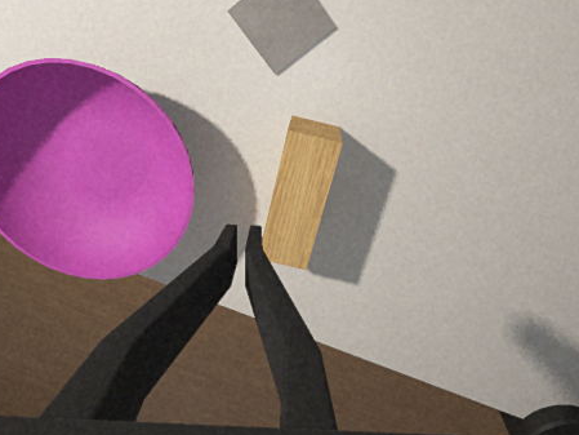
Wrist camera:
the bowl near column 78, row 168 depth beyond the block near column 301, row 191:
5.3 cm.
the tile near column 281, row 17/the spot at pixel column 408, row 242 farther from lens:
The spot at pixel column 408, row 242.
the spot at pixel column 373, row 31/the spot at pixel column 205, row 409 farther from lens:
The spot at pixel column 205, row 409.
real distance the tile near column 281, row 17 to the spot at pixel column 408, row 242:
21.8 cm.
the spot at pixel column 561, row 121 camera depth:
32.1 cm.
